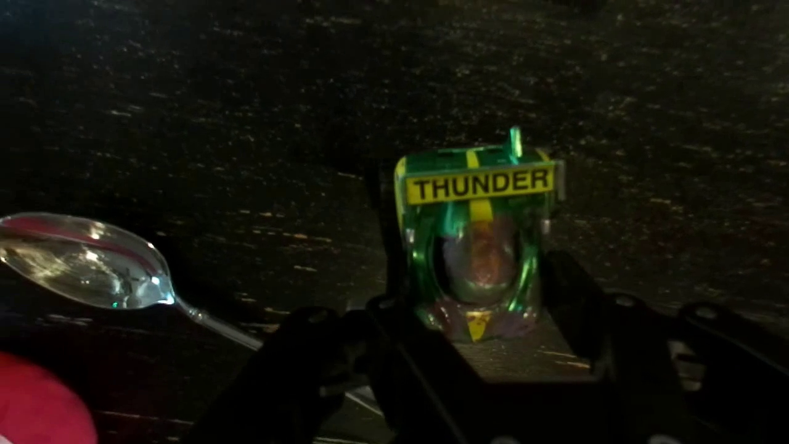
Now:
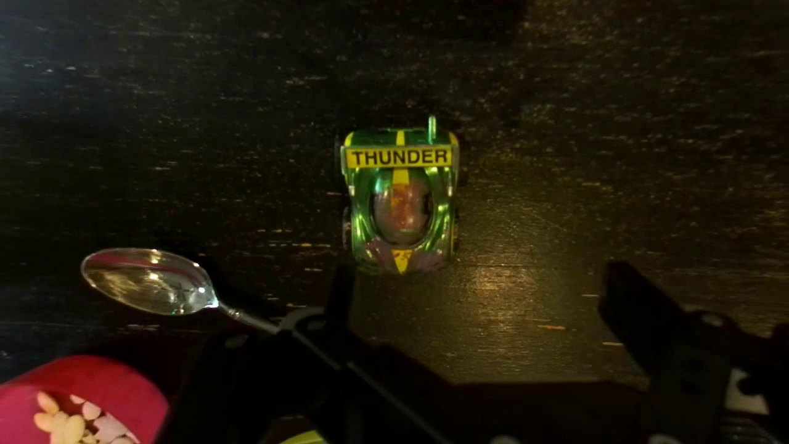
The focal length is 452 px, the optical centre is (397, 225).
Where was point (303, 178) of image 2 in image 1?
[309, 150]
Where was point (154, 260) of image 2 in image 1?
[94, 235]
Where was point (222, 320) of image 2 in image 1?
[181, 320]
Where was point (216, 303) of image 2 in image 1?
[171, 299]
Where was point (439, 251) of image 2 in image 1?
moved
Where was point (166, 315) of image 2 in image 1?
[103, 308]
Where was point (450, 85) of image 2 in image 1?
[515, 55]
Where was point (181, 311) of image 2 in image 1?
[124, 304]
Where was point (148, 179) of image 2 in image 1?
[99, 126]
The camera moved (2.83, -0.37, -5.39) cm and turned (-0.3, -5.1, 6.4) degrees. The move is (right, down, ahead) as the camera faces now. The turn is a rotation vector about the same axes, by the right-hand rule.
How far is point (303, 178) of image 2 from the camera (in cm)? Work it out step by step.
In image 1: (309, 150)
Lens distortion: small
Corrected for the turn = (309, 150) rotated by (0.3, 5.1, -6.4) degrees = (342, 157)
Parallax in x = 342 - 303 = 39 px
Pixels from centre = 342 - 397 = -55 px
Depth = (focal length * move right - pixels from centre * move ahead) / parallax = (452 * 2.83 - (-55) * (-5.39)) / 39 = (1279.16 - 296.45) / 39 = 982.71 / 39 = 25.2 cm
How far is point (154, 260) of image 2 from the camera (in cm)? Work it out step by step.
In image 1: (94, 235)
Lens distortion: small
Corrected for the turn = (94, 235) rotated by (0.3, 5.1, -6.4) degrees = (152, 262)
Parallax in x = 152 - 154 = -2 px, too small to triangulate
Estimated depth ≈ 25.2 cm
